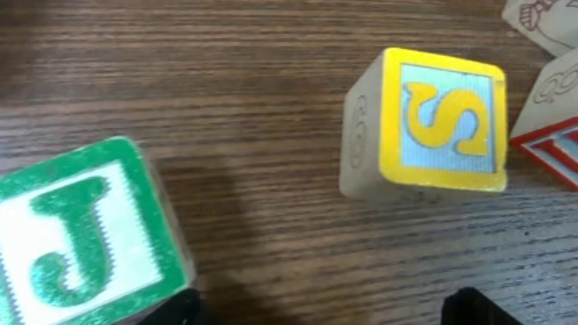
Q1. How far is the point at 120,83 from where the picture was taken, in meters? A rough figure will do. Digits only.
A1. 0.12

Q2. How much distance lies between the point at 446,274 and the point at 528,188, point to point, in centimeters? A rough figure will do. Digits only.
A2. 4

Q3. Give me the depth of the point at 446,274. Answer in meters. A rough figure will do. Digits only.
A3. 0.12

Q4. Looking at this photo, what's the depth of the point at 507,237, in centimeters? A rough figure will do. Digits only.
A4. 13

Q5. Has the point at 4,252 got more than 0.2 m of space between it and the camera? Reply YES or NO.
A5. NO

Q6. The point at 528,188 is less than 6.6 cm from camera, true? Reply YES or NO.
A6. NO

